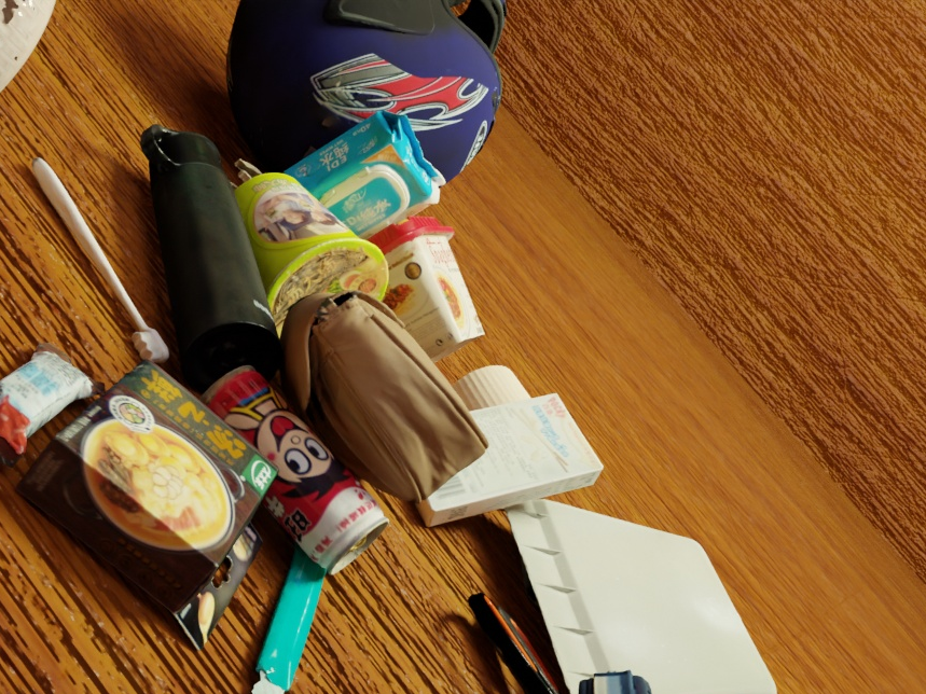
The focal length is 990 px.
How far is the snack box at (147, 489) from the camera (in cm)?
53.6
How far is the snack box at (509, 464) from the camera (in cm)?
80.6
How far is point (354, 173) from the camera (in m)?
0.87
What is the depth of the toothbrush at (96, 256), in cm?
66.4
